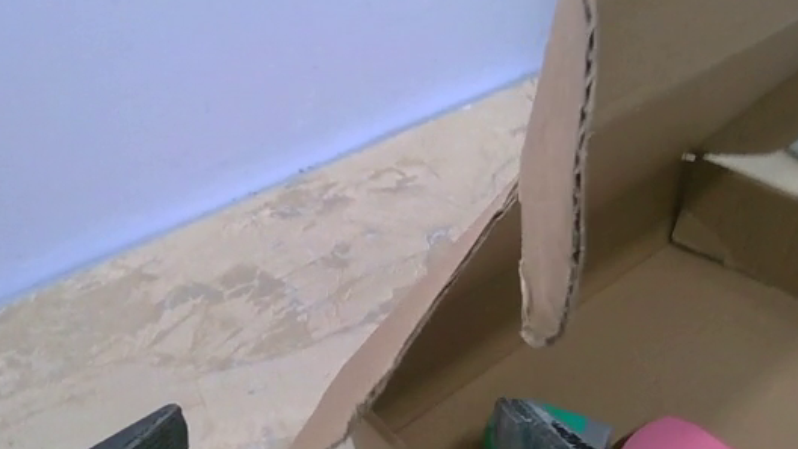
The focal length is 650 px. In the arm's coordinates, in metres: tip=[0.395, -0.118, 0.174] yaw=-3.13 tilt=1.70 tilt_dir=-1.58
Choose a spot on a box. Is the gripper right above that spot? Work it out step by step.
Box: at (652, 292)
Spot straight below the gripper: below the picture
Gap right in the picture ~ 0.149 m
Gap up in the picture ~ 0.205 m
Picture right, in the arm's axes = (cos(yaw), sin(yaw)) = (cos(-3.13), sin(-3.13)) = (-1.000, -0.012)
Picture up, in the arm's axes = (-sin(yaw), cos(yaw)) = (0.012, -1.000)
Move = gap right * picture right + gap up * picture up = 0.149 * (-1.000, -0.012) + 0.205 * (0.012, -1.000) = (-0.147, -0.207) m
Goal = tip + move = (0.395, -0.118) + (-0.147, -0.207) = (0.248, -0.325) m
Distance to move = sqrt((-0.147)**2 + (-0.207)**2) = 0.254 m
Lined up (within 0.02 m)? 0.254 >= 0.02, so no
